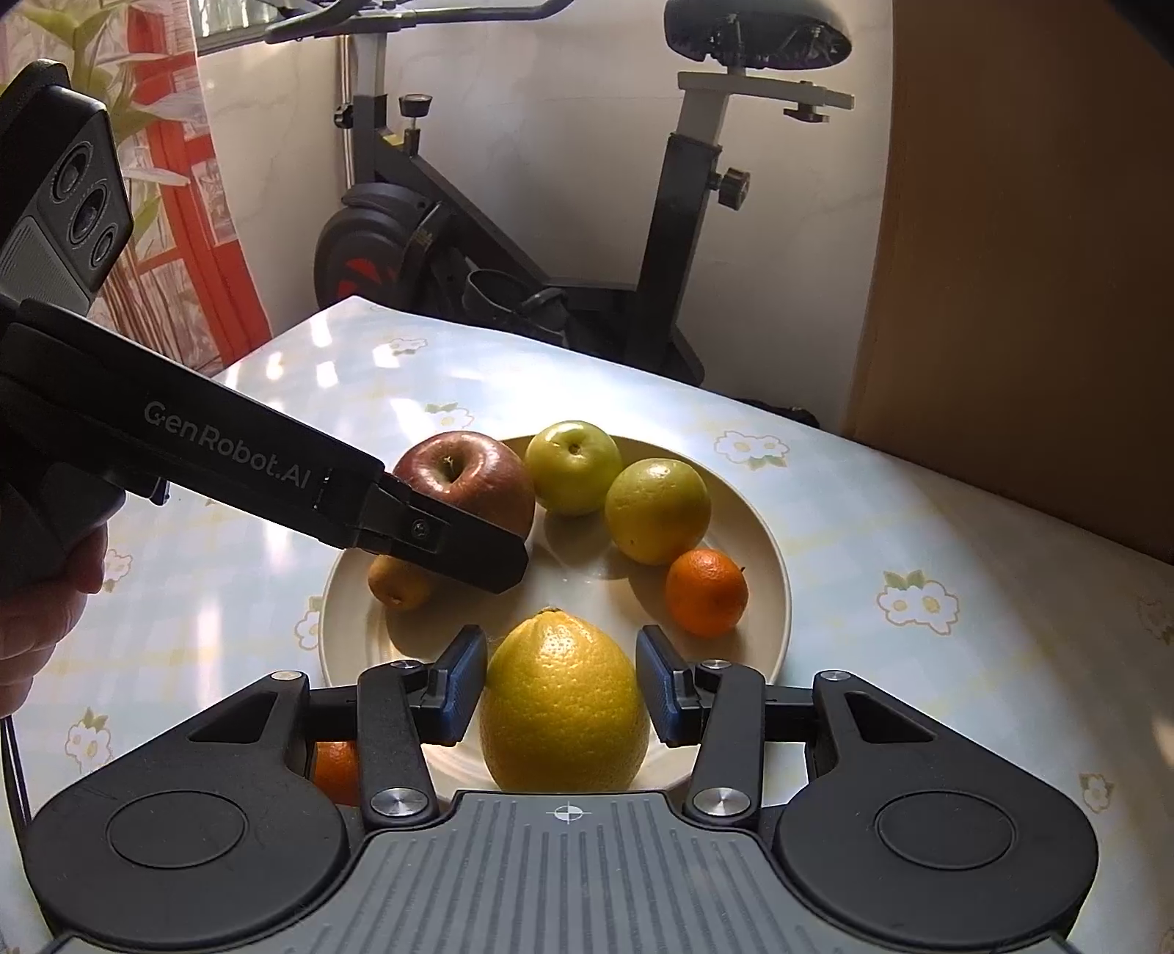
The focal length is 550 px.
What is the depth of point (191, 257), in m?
0.63
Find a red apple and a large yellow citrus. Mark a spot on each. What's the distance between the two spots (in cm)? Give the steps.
Red apple: at (470, 472), depth ≈ 22.7 cm
Large yellow citrus: at (564, 717), depth ≈ 11.0 cm
Gap across the image ≈ 7.1 cm
Depth gap = 22.7 − 11.0 = 11.7 cm
Straight-line distance = √(gap across the image² + depth gap²) = √(7.1² + 11.7²) = 13.7 cm
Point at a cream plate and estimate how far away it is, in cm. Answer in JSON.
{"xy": [577, 571], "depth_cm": 25.4}
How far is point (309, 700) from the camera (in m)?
0.09
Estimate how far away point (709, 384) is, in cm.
107.4
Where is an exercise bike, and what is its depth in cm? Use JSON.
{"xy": [405, 243], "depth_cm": 85.4}
